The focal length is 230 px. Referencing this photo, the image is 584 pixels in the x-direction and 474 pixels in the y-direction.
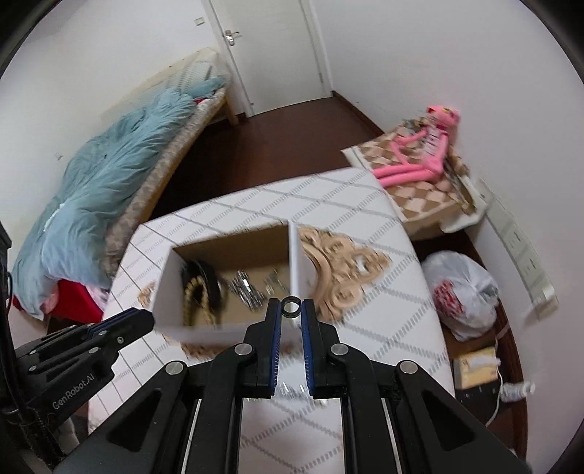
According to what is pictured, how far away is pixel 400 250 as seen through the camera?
0.894 feet

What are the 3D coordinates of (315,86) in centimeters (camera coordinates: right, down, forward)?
(25.7, -167.4, 188.2)

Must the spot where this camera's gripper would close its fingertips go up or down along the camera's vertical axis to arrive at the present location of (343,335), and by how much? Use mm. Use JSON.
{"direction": "down", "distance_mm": 60}

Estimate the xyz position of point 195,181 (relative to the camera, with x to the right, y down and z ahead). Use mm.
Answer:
(-692, -487, 1489)

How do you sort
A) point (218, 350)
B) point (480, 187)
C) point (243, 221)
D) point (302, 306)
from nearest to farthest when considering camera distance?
point (302, 306)
point (218, 350)
point (243, 221)
point (480, 187)

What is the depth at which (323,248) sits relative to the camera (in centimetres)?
30.5

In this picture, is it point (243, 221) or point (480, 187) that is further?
point (480, 187)

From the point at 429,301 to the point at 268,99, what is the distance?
2.421 m

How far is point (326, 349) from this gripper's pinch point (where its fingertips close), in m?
0.053

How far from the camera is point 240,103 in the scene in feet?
6.451

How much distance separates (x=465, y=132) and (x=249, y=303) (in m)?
0.759

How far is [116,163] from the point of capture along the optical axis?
1.932 feet

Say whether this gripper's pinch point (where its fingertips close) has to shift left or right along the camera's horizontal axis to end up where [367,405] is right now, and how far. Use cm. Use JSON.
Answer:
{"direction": "right", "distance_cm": 2.0}

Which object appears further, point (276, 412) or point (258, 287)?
point (258, 287)

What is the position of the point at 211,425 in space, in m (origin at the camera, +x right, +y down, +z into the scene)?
(-0.020, 0.044, 0.041)

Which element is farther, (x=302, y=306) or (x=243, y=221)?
(x=243, y=221)

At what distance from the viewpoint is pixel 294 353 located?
0.751 ft

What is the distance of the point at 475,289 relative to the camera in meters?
0.430

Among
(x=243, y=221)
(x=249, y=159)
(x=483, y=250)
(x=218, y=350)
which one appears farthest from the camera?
(x=249, y=159)

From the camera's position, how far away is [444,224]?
1.803 feet

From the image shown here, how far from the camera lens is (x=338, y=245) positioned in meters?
0.302

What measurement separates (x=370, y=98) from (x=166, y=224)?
4.547 ft

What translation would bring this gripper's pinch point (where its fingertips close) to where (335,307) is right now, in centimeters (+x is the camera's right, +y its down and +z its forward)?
(5.1, 3.3, 12.1)

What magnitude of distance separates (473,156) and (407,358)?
65.6 cm

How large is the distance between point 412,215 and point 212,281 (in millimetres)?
564

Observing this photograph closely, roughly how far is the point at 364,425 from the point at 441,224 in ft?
2.204

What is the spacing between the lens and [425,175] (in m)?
0.628
